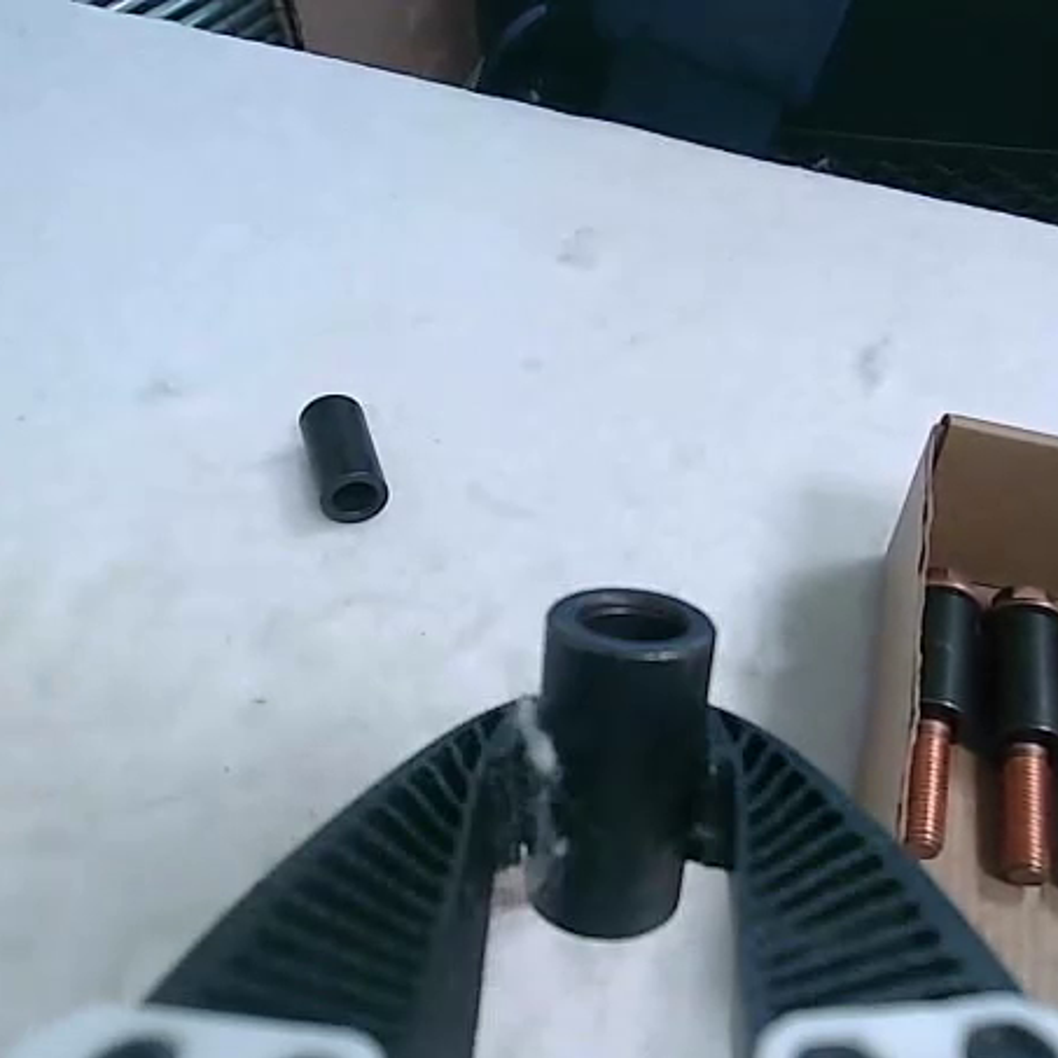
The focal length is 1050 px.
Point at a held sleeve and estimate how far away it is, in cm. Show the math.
Pixel: (629, 664)
Edges: (605, 588), (632, 938)
Apparent size = √((632 - 605)² + (938 - 588)²) = 351 px
Real size ≈ 4.4 cm
Distance = focal length × real size / apparent size = 1050 × 4.4 / 351 = 13.2 cm
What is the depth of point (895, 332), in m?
0.361
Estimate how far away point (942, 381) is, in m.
0.345
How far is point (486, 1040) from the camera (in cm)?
19.8
